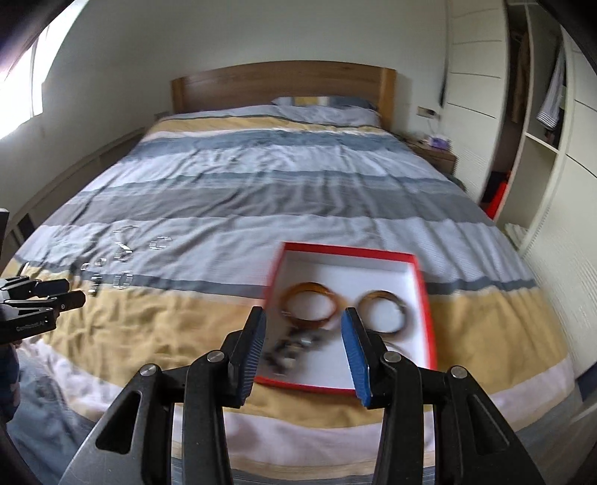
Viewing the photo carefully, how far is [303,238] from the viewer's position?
1.329ft

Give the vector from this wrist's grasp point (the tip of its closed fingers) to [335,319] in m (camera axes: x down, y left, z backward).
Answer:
(0.048, -0.041, -0.161)

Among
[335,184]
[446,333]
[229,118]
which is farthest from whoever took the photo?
[229,118]

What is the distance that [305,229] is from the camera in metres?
0.425

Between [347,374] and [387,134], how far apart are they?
51.93 inches

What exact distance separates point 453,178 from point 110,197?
201.4 cm

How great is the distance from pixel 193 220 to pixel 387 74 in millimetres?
1771

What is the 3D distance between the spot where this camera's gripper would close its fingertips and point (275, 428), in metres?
0.148

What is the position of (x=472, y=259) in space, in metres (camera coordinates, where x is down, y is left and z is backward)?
(0.010, -0.320, -0.352)

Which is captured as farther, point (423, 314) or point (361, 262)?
point (361, 262)

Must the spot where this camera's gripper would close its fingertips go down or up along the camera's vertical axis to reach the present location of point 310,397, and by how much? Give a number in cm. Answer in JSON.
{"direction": "down", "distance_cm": 11.5}

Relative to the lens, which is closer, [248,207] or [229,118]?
[248,207]

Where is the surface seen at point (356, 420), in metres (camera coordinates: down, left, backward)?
(0.172, -0.055, -0.189)

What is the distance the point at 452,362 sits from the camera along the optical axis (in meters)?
0.222

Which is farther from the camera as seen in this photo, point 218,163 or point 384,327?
point 218,163

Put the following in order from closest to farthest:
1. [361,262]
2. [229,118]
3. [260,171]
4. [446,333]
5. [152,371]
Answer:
[152,371], [446,333], [361,262], [260,171], [229,118]

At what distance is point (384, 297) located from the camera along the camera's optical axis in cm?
31.0

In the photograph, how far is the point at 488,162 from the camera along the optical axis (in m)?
1.024

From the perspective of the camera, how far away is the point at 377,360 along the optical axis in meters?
0.078

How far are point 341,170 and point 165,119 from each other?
4.862 feet

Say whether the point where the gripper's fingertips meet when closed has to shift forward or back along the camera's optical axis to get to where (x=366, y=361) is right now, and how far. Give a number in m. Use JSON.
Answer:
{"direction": "back", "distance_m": 0.051}

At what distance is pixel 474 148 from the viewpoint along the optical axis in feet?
3.741

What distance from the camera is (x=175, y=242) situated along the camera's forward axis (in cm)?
40.0

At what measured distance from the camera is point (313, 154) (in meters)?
0.787

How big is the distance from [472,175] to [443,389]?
172.4 centimetres

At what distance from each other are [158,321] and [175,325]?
0.033 meters

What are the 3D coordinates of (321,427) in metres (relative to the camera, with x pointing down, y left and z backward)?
(0.175, -0.018, -0.183)
